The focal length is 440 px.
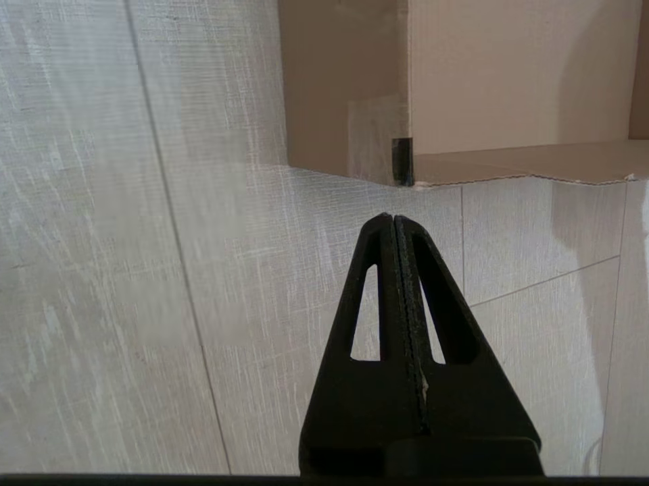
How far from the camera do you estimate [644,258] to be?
38.9cm

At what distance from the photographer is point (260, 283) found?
0.884 feet

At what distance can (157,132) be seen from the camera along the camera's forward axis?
0.755ft

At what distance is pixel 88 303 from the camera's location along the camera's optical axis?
23.7cm

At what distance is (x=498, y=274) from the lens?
31.7 centimetres

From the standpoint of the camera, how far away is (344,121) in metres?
0.181

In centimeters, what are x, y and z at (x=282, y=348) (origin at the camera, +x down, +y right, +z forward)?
(6.8, -2.7, 28.4)

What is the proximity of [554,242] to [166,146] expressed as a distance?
0.933ft

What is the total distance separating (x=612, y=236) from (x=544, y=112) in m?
0.141

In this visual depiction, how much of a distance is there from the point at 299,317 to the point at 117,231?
0.383 ft

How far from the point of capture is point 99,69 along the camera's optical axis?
0.705 ft

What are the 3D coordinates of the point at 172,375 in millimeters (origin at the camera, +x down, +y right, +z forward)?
(78, -89, 262)

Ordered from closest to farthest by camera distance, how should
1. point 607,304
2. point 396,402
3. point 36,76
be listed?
point 396,402 → point 36,76 → point 607,304

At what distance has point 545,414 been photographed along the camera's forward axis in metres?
0.386

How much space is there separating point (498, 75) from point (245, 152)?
170mm

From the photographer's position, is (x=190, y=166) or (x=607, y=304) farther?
(x=607, y=304)

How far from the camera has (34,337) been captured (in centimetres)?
23.1

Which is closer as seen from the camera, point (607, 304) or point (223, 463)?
point (223, 463)

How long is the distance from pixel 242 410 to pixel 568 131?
0.995 feet

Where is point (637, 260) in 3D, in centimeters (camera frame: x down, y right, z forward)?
(1.6, 29.0, 38.5)

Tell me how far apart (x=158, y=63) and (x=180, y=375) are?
0.173 metres

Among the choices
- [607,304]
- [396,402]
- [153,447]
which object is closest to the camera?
[396,402]
